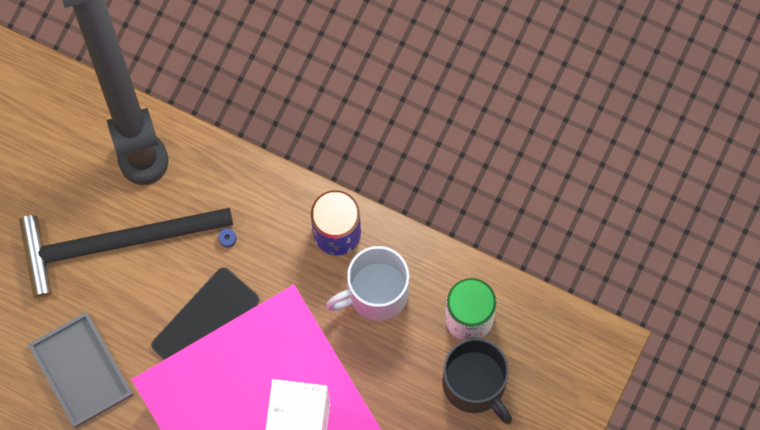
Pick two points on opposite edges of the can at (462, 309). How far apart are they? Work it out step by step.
Physical span ≈ 6.5 cm
Opposite edges: (445, 309), (495, 309)
Span in the image = 495 - 445 = 50 px
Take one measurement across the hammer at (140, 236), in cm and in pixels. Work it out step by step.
Physical span ≈ 28.6 cm
Opposite edges: (26, 258), (232, 220)
Span in the image = √((232 - 26)² + (258 - 220)²) = 209 px
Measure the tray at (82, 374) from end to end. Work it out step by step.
Physical span ≈ 13.4 cm
Opposite edges: (57, 327), (103, 411)
Span in the image = √((103 - 57)² + (411 - 327)²) = 96 px
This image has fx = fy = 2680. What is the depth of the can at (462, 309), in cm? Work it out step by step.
Distance from the camera = focal length × physical span / span in the image = 2680 × 6.5 / 50 = 348.4 cm
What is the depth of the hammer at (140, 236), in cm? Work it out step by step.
Distance from the camera = focal length × physical span / span in the image = 2680 × 28.6 / 209 = 366.7 cm
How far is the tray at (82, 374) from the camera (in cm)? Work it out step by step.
Distance from the camera = focal length × physical span / span in the image = 2680 × 13.4 / 96 = 374.1 cm
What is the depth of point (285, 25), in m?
4.631
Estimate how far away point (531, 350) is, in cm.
365.3
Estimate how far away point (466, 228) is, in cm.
455.1
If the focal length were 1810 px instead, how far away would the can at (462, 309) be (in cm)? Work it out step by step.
Distance from the camera = focal length × physical span / span in the image = 1810 × 6.5 / 50 = 235.3 cm
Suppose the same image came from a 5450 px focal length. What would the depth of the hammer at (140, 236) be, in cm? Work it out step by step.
Distance from the camera = focal length × physical span / span in the image = 5450 × 28.6 / 209 = 745.8 cm
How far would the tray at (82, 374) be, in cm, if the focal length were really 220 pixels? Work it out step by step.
Distance from the camera = focal length × physical span / span in the image = 220 × 13.4 / 96 = 30.7 cm
